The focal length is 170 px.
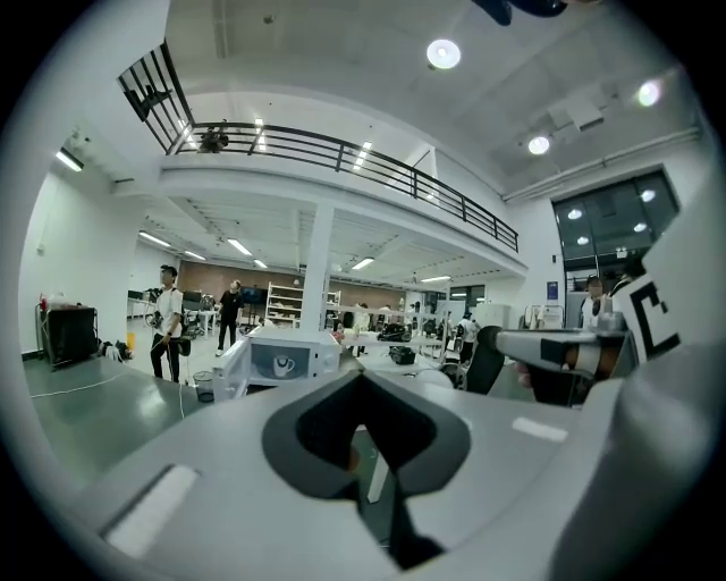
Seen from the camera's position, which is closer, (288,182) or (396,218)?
(288,182)

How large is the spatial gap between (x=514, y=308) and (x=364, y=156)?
5.07 metres

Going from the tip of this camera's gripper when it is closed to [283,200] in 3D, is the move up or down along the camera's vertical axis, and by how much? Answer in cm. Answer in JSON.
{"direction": "up", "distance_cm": 108.2}

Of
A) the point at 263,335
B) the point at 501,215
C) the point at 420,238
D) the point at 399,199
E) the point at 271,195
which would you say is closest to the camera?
the point at 263,335

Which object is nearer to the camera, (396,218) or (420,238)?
(396,218)

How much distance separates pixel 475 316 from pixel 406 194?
411.2cm

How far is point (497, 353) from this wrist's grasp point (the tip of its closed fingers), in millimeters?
1183

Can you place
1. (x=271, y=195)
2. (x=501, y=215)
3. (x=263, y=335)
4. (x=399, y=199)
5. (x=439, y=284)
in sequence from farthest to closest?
(x=439, y=284) → (x=501, y=215) → (x=399, y=199) → (x=271, y=195) → (x=263, y=335)

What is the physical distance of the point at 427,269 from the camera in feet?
16.14

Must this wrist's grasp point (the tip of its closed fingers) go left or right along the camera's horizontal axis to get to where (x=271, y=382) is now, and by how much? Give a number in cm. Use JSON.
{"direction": "left", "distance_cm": 40.4}

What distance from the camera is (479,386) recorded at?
900 mm

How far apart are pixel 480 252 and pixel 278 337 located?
3379 mm

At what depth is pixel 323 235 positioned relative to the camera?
5.937ft

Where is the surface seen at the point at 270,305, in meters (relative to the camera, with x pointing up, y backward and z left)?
(-0.512, -5.363, 3.008)

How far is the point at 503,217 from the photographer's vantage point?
3.73 m

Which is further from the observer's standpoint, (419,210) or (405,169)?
(405,169)

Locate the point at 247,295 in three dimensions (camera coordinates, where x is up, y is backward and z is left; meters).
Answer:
(-0.166, -5.086, 3.713)

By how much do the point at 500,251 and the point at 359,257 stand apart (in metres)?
3.28

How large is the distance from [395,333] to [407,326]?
0.20 m

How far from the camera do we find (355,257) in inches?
174.27

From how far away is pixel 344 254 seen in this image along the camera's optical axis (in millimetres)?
4350

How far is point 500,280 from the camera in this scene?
4.27 meters

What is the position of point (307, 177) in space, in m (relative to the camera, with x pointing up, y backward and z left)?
(1.273, -1.682, 0.587)

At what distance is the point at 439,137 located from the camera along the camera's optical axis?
2.67 meters

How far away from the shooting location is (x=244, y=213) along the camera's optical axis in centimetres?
246.9

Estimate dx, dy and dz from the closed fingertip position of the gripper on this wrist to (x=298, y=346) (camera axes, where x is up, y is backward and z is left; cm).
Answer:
(-19.7, -61.1, 28.2)

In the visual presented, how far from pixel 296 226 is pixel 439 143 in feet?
11.14
